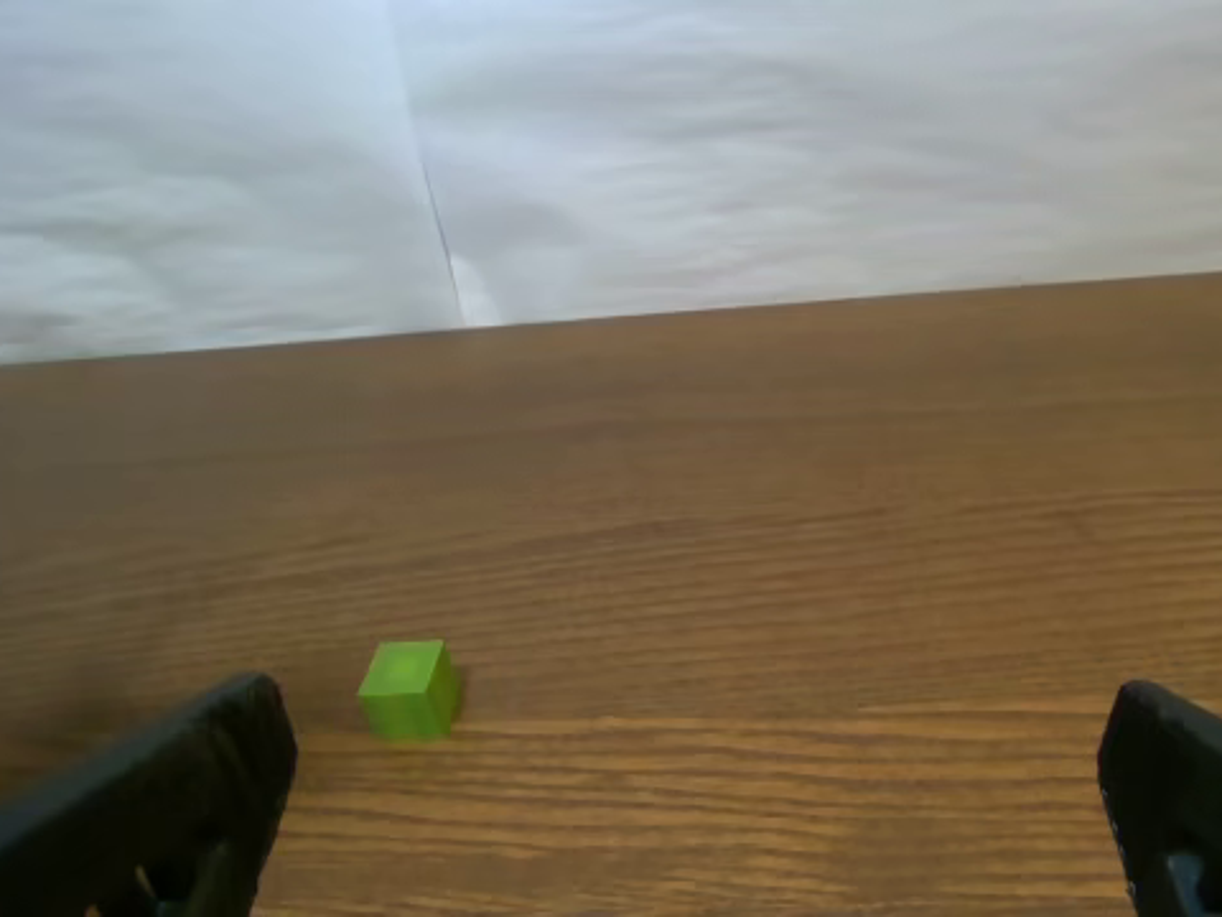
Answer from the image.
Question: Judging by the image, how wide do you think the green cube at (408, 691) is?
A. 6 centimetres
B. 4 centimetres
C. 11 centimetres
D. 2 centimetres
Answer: B. 4 centimetres

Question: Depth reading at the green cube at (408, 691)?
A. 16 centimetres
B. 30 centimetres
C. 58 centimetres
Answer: B. 30 centimetres

